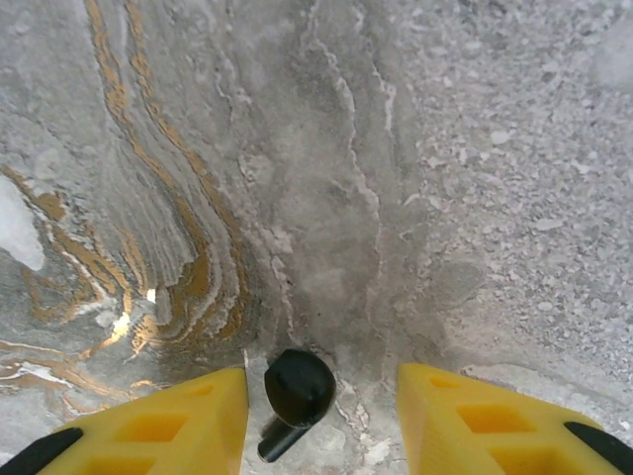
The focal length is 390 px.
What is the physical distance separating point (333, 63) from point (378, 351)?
0.064 m

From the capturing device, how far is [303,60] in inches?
2.74

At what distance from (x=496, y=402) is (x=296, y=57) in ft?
0.239

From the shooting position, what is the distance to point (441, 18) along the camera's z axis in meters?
0.069

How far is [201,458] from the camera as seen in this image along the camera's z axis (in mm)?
61

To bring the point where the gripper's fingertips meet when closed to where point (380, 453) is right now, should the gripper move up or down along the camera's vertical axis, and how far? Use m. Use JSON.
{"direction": "down", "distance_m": 0.023}

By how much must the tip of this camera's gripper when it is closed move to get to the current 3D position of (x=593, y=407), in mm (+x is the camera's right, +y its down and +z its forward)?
(73, 10, 9)

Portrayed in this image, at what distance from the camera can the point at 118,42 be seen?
0.220 ft

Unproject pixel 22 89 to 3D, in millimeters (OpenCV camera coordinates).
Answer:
(-53, -27, 69)

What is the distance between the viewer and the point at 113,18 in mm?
66

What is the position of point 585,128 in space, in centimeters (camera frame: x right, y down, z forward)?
(5.4, -2.2, 7.7)

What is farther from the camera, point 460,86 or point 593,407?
point 593,407

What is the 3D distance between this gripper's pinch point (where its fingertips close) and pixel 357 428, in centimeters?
1.8

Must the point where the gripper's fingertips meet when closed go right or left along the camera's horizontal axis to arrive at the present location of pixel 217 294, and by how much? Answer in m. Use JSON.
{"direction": "left", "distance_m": 0.023}

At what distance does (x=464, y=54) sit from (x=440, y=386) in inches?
2.55

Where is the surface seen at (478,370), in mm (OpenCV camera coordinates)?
(40, 33, 96)

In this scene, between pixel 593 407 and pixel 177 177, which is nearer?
pixel 177 177

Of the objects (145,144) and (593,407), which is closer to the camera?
(145,144)

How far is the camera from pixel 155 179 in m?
0.075

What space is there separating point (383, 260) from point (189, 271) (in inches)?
1.64

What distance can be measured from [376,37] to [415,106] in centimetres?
1.4

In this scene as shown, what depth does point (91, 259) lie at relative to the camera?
0.263 feet

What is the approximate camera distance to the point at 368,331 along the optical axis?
90mm

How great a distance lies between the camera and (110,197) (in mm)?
76

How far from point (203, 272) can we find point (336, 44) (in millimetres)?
52
